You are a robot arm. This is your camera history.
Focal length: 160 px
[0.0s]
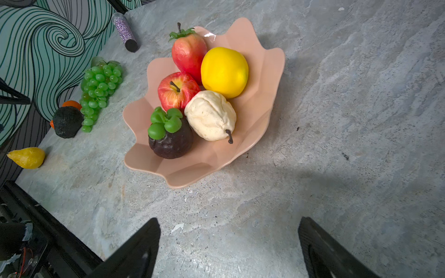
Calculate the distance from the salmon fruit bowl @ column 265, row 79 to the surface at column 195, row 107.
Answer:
roughly 9.6 cm
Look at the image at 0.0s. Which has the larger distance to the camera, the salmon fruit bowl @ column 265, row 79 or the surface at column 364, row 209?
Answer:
the salmon fruit bowl @ column 265, row 79
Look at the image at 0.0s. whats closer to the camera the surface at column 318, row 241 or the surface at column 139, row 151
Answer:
the surface at column 318, row 241
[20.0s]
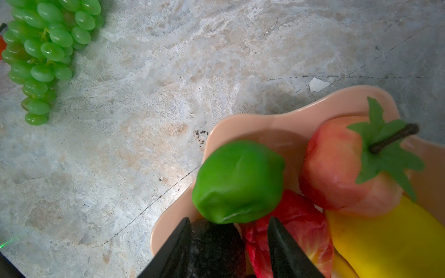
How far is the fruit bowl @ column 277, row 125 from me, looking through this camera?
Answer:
roughly 12.5 cm
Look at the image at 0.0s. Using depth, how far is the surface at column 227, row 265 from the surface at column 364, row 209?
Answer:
roughly 15.4 cm
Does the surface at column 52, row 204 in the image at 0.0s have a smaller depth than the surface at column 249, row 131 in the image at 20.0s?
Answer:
no
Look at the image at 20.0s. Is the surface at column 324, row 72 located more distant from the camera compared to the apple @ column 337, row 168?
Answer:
yes
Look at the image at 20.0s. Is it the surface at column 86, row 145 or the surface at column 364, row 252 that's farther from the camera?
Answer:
the surface at column 86, row 145
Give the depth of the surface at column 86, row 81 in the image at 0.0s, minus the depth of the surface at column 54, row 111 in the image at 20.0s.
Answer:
21.8 cm
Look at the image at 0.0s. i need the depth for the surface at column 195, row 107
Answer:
roughly 19.4 cm
